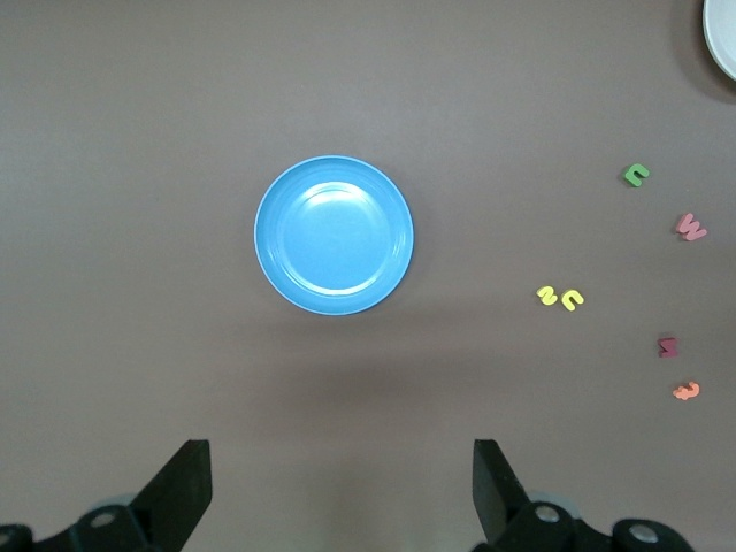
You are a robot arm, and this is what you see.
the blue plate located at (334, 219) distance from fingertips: 0.43 metres.
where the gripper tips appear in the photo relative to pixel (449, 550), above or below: Above.
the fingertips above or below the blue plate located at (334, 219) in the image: Below.
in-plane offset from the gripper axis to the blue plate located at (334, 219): Left: 0.04 metres, then up: 0.11 metres.
